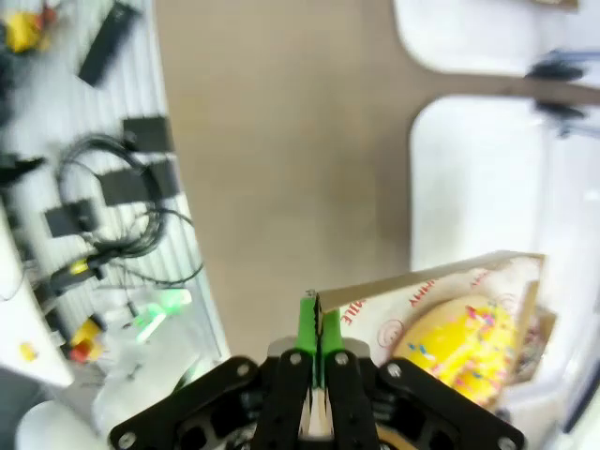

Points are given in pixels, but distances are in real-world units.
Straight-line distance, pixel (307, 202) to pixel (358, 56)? Approx. 15.6 cm
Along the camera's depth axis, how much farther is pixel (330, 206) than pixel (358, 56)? Approx. 6.3 cm
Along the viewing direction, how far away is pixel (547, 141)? Approx. 29.2 cm
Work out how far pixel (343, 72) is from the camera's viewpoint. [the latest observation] Approx. 29.8 cm
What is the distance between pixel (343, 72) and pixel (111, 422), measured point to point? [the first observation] Approx. 56.6 cm
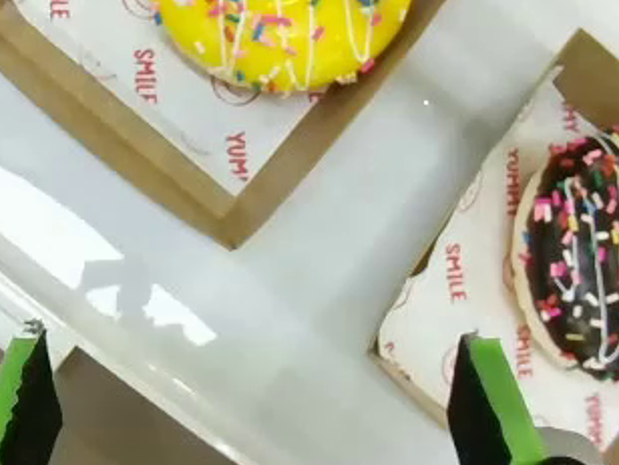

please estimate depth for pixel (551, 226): Approx. 24.0 cm
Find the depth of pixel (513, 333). Approx. 26.3 cm
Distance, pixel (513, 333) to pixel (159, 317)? Approx. 12.8 cm
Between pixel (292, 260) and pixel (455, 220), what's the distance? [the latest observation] Approx. 5.9 cm
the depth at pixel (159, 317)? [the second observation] Approx. 23.8 cm
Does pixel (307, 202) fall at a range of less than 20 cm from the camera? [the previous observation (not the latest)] Nope
